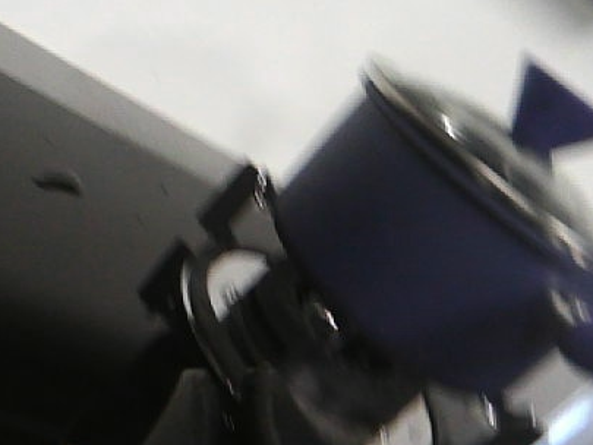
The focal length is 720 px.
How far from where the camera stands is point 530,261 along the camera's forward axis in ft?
0.93

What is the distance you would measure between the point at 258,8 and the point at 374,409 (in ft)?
1.13

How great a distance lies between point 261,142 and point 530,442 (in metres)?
0.34

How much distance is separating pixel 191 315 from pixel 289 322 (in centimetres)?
5.4

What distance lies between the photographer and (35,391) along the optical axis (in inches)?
10.24

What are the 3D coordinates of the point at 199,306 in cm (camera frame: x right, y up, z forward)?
(-4.9, -4.3, 36.3)

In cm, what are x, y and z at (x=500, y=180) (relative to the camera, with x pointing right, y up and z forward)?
(7.6, 1.6, 28.2)

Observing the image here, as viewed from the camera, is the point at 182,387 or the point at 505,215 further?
the point at 505,215

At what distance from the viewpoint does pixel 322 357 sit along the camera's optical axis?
330 mm

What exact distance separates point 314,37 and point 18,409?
1.360 ft

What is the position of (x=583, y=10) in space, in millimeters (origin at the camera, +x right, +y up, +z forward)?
(241, 179, 640)

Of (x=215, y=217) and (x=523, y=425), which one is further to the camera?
(x=215, y=217)

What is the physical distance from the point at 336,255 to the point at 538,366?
9.3 cm

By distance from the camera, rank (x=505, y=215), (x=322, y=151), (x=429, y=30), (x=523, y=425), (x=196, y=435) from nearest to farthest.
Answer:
(x=196, y=435)
(x=505, y=215)
(x=322, y=151)
(x=523, y=425)
(x=429, y=30)

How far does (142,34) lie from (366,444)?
356 millimetres

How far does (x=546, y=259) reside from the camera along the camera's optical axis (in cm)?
28.4

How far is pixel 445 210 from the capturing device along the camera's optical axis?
0.928 ft

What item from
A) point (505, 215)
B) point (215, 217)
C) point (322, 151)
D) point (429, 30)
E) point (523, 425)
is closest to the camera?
point (505, 215)

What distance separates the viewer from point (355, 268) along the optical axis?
30.3 cm

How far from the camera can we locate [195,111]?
592mm

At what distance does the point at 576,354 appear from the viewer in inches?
11.11

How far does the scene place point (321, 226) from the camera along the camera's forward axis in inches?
12.24

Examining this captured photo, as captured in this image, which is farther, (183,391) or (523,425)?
(523,425)
